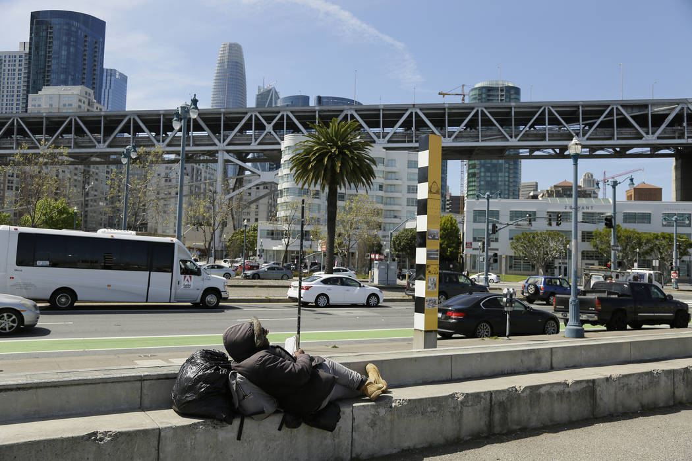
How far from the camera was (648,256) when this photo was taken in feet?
250

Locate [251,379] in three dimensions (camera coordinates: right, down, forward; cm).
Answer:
(-88, 138, 513)

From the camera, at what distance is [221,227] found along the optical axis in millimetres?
70250

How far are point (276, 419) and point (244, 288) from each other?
94.5 feet

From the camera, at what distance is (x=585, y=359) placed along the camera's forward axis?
8.55m

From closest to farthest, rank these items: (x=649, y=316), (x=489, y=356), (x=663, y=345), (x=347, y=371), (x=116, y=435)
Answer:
(x=116, y=435) → (x=347, y=371) → (x=489, y=356) → (x=663, y=345) → (x=649, y=316)

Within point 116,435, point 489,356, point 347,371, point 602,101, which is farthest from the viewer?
point 602,101

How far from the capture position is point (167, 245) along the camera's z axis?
21469 millimetres

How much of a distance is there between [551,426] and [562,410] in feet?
0.90

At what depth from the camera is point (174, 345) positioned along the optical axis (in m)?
12.7

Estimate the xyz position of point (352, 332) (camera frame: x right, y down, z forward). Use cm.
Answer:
(20, 301, 1628)

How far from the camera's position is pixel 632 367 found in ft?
27.2

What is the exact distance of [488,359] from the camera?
7.47 m

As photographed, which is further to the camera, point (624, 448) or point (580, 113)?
point (580, 113)

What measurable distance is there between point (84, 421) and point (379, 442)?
9.37ft

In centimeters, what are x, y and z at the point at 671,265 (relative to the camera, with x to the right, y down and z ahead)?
(4458, 482, 7581)

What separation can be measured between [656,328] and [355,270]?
5630 cm

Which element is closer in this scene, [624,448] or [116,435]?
[116,435]

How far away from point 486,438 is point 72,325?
1302 centimetres

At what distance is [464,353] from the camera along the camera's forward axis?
734cm

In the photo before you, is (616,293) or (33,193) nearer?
(616,293)

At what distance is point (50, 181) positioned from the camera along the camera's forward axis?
141ft

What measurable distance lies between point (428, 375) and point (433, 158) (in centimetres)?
436
